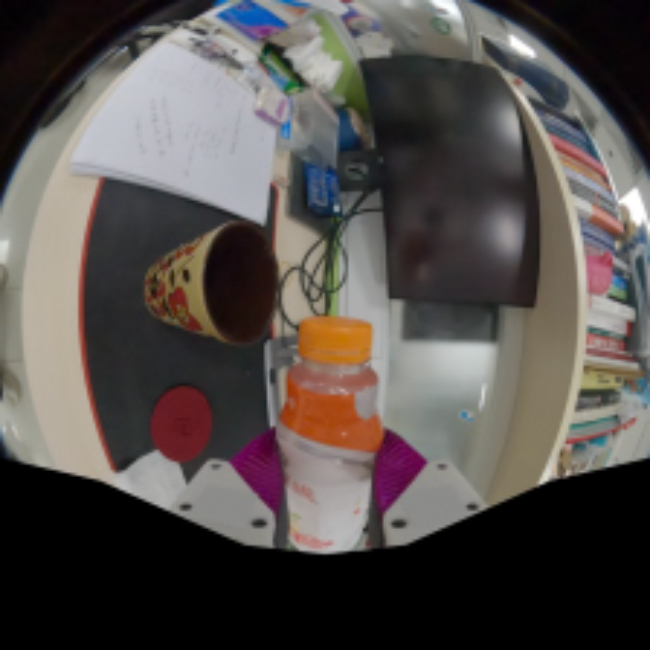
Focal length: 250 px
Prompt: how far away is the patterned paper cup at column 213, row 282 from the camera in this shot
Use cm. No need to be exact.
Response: 24 cm

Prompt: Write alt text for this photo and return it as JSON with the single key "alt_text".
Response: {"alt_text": "Fisheye view of a cluttered desk, with a gripper at a bottle of orange drink, a patterned cup on a dark mat, and a monitor."}

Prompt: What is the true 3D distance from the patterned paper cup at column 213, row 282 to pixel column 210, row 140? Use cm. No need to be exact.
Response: 17 cm

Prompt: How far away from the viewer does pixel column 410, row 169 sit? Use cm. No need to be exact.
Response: 39 cm

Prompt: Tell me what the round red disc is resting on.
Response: The round red disc is on the dark mat.

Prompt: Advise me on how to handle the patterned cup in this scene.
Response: Grip it gently around the sides so that its thin wall isn't crushed.

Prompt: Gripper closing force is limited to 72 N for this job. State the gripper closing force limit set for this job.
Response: The gripper closing force limit is 72 N.

